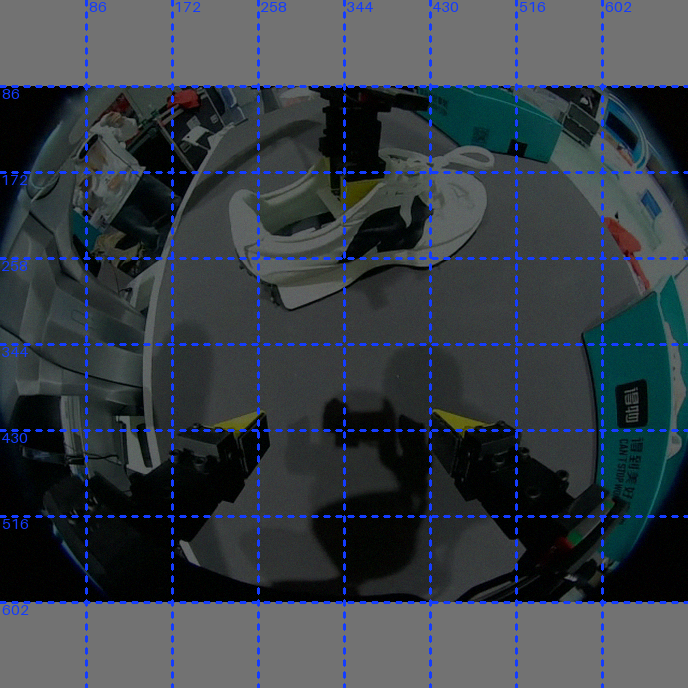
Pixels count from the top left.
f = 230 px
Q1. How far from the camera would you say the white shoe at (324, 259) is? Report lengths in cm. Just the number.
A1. 18.5

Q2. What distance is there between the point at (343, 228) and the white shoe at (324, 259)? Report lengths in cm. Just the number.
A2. 3.4

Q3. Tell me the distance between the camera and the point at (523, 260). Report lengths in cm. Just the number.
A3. 21.7

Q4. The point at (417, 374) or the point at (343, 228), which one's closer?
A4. point at (343, 228)

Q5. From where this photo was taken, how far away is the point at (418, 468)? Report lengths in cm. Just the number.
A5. 17.8

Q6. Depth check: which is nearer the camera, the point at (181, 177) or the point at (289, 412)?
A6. point at (289, 412)

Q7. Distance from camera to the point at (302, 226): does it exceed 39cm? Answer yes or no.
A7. no

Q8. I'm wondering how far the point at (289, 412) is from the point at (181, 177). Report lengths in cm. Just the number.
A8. 175.9

